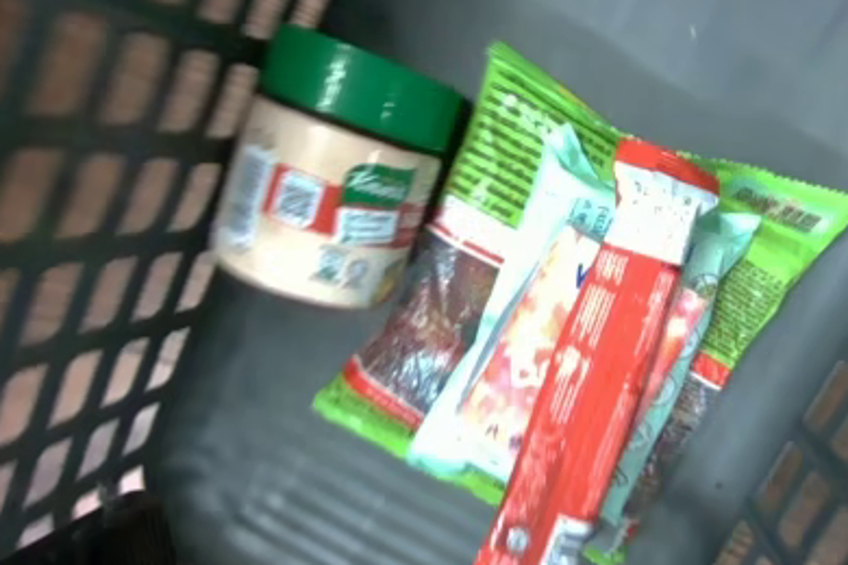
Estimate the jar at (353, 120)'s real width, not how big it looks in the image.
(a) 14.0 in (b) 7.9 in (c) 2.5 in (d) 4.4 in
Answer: c
